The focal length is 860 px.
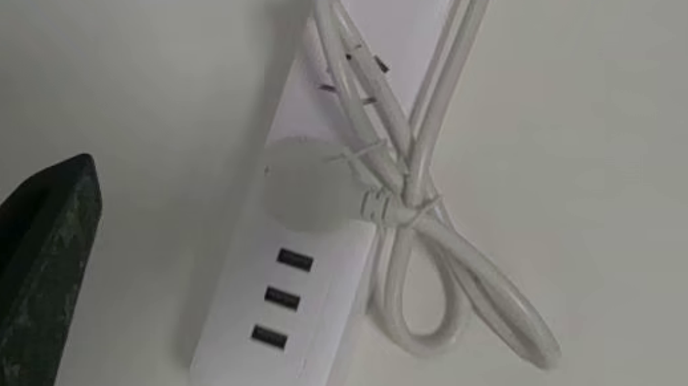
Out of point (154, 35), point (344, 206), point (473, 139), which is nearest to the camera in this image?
point (344, 206)

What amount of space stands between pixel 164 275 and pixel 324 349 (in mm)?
85

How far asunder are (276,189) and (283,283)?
3.4 centimetres

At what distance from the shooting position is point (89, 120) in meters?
0.37

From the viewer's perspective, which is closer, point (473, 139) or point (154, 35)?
point (473, 139)

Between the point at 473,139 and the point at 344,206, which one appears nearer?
the point at 344,206

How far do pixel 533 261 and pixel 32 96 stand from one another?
0.23 metres

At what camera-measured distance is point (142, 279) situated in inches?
13.81

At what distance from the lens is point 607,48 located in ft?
1.08

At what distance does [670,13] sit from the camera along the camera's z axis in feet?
1.07

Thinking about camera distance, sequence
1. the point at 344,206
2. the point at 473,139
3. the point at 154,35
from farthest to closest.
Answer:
the point at 154,35, the point at 473,139, the point at 344,206

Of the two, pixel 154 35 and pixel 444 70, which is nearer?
pixel 444 70

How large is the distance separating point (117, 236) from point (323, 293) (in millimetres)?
104

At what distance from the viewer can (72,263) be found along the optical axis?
0.11m

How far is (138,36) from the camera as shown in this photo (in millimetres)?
370

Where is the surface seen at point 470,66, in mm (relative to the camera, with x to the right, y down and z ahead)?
(50, -50, 338)

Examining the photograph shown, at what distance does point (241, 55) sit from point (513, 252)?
0.454 feet

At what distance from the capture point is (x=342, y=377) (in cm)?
32.2

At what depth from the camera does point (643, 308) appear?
1.019 feet

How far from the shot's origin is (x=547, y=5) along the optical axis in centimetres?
33.7

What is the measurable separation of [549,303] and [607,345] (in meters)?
0.03

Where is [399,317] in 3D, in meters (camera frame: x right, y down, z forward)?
(0.021, 0.047, 0.323)

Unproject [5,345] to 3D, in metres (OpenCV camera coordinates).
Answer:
(-0.034, 0.015, 0.086)
